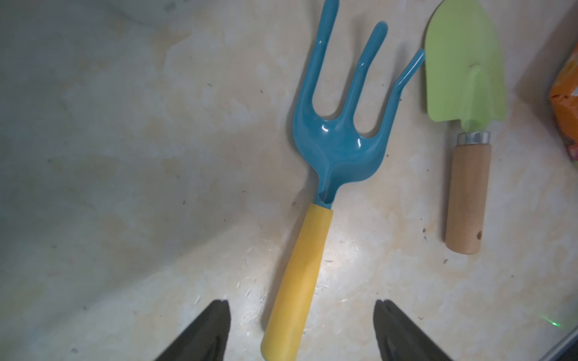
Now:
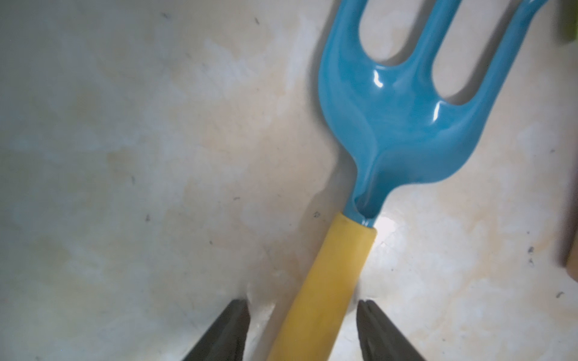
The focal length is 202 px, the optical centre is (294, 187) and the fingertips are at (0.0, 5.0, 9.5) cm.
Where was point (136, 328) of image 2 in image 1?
[165, 282]
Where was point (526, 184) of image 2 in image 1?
[416, 189]
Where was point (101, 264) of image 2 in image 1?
[147, 234]
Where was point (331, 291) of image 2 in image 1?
[310, 252]
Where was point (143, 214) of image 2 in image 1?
[181, 199]
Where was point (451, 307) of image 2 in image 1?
[379, 269]
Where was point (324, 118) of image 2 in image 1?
[297, 145]
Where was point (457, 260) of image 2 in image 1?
[380, 236]
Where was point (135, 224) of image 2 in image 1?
[175, 206]
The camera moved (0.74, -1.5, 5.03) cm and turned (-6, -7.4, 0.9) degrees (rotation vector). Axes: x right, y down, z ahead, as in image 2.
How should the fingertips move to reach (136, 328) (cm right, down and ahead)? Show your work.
Same point in image 1: (165, 282)
Lens distortion: small
Without the rotation = (165, 282) rotated by (6, 7.4, -0.9) degrees = (205, 254)
Disparity in y = 254 - 328 = -74 px
Pixels from centre = 254 - 187 = 67 px
Depth = (focal length · move down - pixels from centre · move ahead) / disparity = (202 · (-1.5) - 67 · 5.03) / (-74) = (-303 - 337.01) / (-74) = -640.01 / (-74) = 8.6 cm
Right of the camera ≈ -6.8 cm
Down from the camera ≈ 5.7 cm
From the fingertips = (right, down, depth) - fingertips = (-6.8, 5.7, 8.6) - (0.0, 5.0, 9.5) = (-6.8, 0.7, -0.9) cm
Would closing now pinch that exact spot? no
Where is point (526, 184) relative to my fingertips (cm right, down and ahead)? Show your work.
Same point in image 1: (416, 189)
Lens distortion: small
Without the rotation = (416, 189) rotated by (6, 7.4, -0.9) degrees = (455, 165)
Disparity in x = 455 - 526 = -71 px
Pixels from centre = 455 - 294 = 161 px
Depth = (focal length · move right - pixels from centre · move ahead) / disparity = (202 · 0.74 - 161 · 5.03) / (-71) = (149.48 - 809.83) / (-71) = -660.35 / (-71) = 9.3 cm
Right of the camera = (x - centre x) · depth / focal length = (526 - 294) · 9.3 / 202 = 10.7 cm
Down from the camera = (y - centre y) · depth / focal length = (184 - 187) · 9.3 / 202 = -0.1 cm
From the fingertips = (right, down, depth) - fingertips = (10.7, -0.1, 9.3) - (0.0, 5.0, 9.5) = (10.7, -5.1, -0.2) cm
Would closing now pinch that exact spot? no
